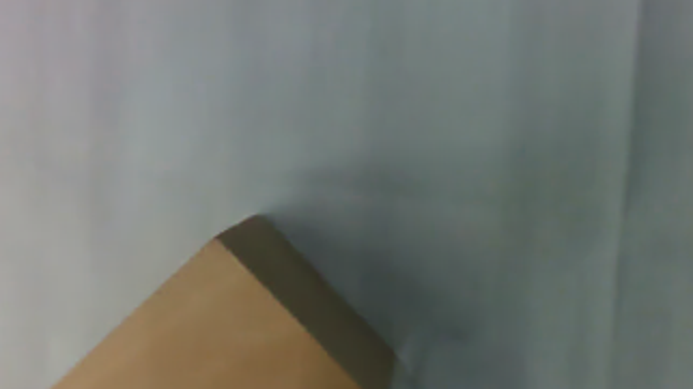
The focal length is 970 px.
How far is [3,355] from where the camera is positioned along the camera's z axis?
1.124 feet

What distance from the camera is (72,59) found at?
33.0 centimetres

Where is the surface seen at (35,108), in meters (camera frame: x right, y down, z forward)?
(-0.106, -0.029, 0.334)

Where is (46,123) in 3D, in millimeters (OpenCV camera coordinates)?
(-102, -24, 333)

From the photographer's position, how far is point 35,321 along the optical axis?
1.114 ft

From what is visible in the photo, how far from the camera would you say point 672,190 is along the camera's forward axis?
0.305 meters

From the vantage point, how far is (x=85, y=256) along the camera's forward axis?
335mm

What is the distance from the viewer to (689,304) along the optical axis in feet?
1.005

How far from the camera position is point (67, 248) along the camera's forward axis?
336 mm

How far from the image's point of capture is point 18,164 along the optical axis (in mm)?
336

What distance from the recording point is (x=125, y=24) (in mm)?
325

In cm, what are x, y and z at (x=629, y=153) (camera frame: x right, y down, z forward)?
(9.0, -1.3, 30.6)
